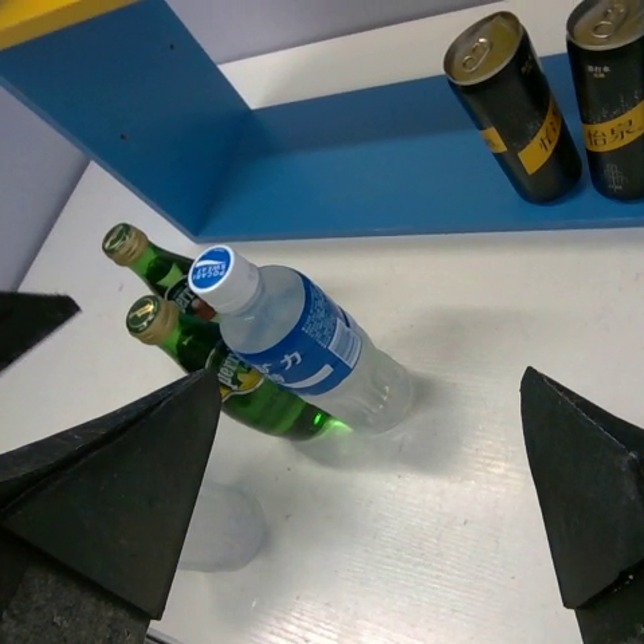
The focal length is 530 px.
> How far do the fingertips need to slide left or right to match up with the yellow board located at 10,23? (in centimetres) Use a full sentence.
The horizontal offset in the image from the tool tip to the yellow board located at 10,23 is 26.7 centimetres left.
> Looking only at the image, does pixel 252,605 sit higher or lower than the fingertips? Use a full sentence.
Pixel 252,605 is lower in the image.
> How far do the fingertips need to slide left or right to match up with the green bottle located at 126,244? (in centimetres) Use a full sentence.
The horizontal offset in the image from the tool tip to the green bottle located at 126,244 is 17.1 centimetres left.
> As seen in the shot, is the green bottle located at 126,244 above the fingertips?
Yes.
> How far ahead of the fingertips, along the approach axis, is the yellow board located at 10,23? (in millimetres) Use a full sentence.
The approach-axis offset between the TCP and the yellow board located at 10,23 is 318 millimetres.
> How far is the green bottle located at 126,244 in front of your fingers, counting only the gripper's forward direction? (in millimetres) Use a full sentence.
Measured along the approach axis, the fingertips are short of the green bottle located at 126,244 by 181 millimetres.
